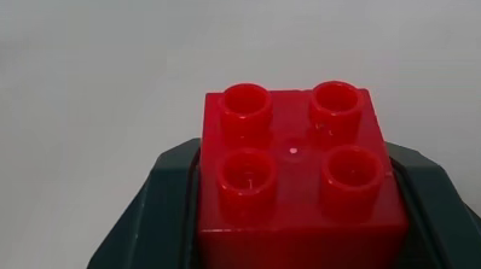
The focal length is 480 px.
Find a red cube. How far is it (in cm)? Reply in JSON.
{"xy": [305, 221], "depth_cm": 6.6}
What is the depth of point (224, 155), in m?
0.08
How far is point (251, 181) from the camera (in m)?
0.07
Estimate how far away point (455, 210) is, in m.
0.07
